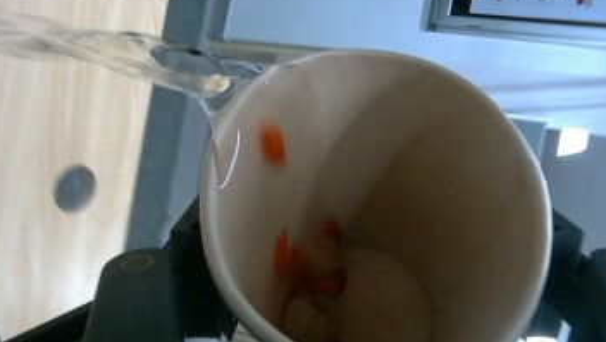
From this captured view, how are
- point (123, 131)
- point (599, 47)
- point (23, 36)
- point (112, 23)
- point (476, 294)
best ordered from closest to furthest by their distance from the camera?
point (476, 294), point (23, 36), point (112, 23), point (123, 131), point (599, 47)

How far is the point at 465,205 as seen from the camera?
0.093 metres

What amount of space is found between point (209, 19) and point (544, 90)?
140.9 centimetres

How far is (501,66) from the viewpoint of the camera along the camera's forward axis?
4.226 ft

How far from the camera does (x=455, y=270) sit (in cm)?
10.3

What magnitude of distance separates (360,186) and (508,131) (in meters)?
0.061

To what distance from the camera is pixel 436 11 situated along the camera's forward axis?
134.9cm

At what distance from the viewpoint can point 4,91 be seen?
12.53 inches

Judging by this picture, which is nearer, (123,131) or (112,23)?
(112,23)

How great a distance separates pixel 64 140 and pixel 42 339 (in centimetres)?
37.0

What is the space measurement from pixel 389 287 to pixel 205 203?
0.286ft

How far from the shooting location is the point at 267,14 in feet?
5.070

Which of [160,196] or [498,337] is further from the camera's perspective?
[160,196]

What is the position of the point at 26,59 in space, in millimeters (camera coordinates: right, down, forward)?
(-234, -95, 330)

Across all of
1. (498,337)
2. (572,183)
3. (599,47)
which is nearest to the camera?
(498,337)

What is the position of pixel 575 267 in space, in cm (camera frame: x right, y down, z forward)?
(5.3, 1.9, 6.9)

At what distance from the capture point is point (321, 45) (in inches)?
58.27

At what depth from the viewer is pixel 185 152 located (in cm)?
159.4

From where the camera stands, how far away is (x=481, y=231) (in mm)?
88

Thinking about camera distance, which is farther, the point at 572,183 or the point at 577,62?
the point at 572,183

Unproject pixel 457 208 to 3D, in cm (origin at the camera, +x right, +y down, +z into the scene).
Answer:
(4.2, 1.0, 9.8)

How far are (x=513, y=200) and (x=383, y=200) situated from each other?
58 millimetres

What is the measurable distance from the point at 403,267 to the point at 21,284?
0.379m
